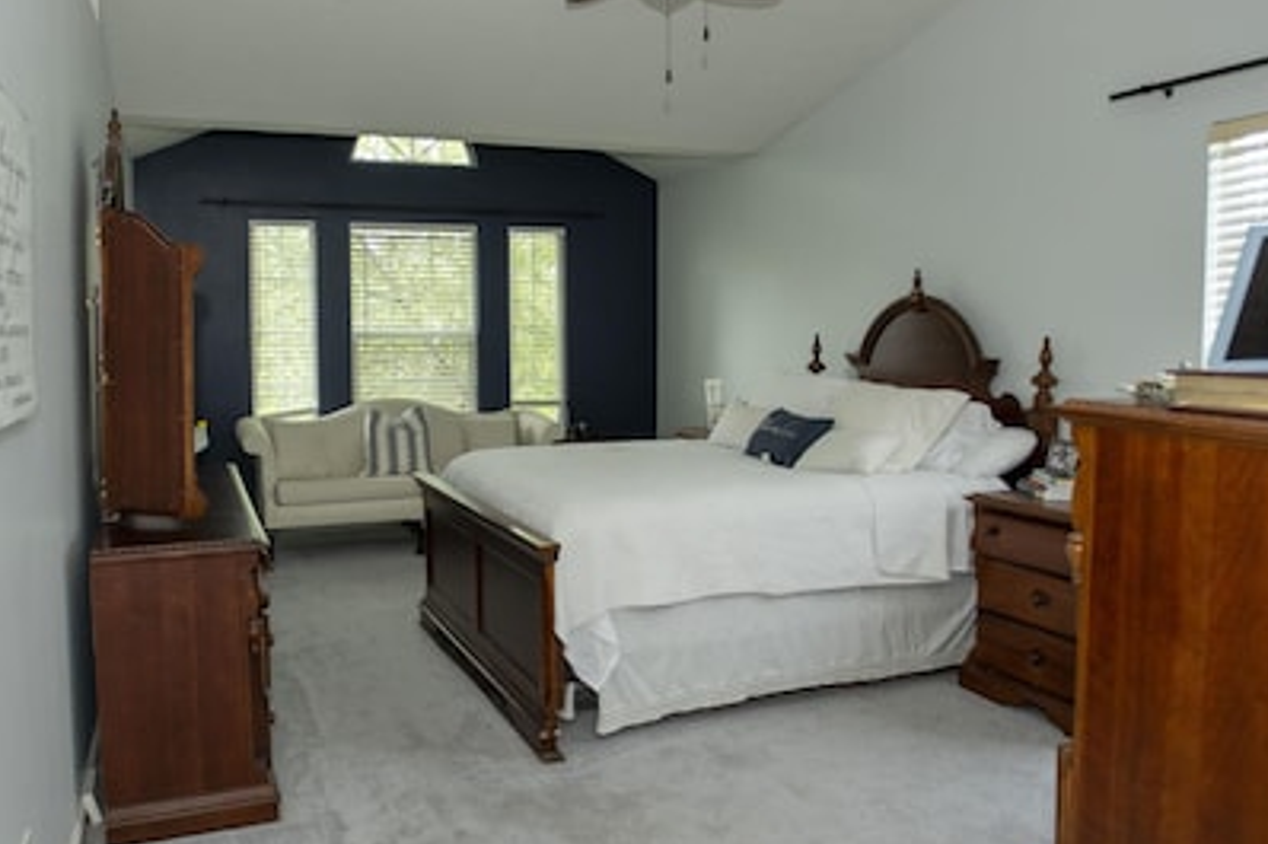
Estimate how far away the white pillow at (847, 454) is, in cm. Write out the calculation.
Edge pixels: (795, 465), (899, 443)
True span ≈ 41.8 cm
Span in pixels = sqrt((899 - 795)^2 + (465 - 443)^2) = 106 px
Focal length ≈ 1030 px
Depth = focal length * true span / span in pixels = 1030 * 41.8 / 106 = 406.2 cm
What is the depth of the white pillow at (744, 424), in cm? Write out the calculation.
Edge pixels: (709, 441), (774, 406)
True span ≈ 35.0 cm
Span in pixels = sqrt((774 - 709)^2 + (441 - 406)^2) = 74 px
Depth = focal length * true span / span in pixels = 1030 * 35.0 / 74 = 487.2 cm
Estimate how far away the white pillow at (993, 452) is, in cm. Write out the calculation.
Edge pixels: (974, 477), (1028, 429)
True span ≈ 29.1 cm
Span in pixels = sqrt((1028 - 974)^2 + (477 - 429)^2) = 72 px
Depth = focal length * true span / span in pixels = 1030 * 29.1 / 72 = 416.3 cm
